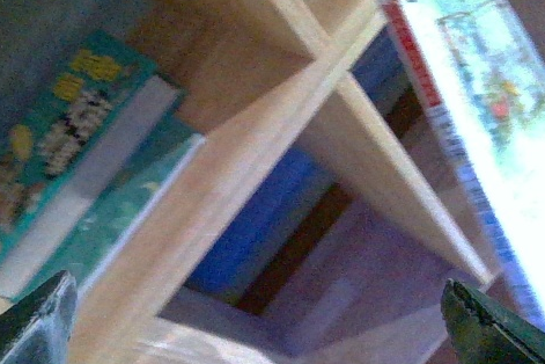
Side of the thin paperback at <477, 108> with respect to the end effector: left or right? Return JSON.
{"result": "right"}
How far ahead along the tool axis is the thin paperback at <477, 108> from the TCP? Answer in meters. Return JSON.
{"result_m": 0.123}
